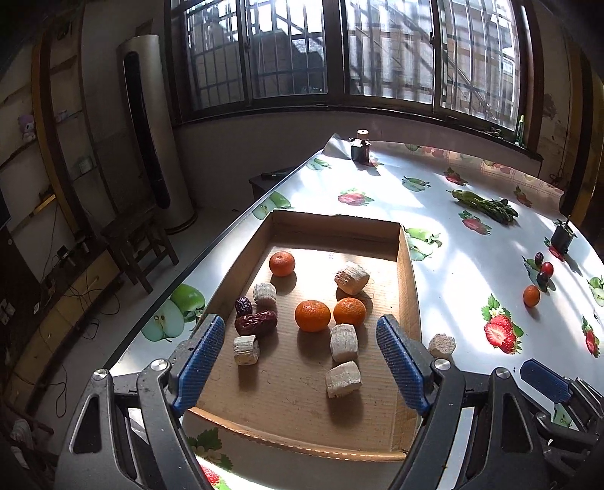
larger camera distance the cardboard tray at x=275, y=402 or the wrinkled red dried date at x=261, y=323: The wrinkled red dried date.
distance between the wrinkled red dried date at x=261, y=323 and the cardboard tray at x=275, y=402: 7.9 cm.
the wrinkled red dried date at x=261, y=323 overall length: 4.3 cm.
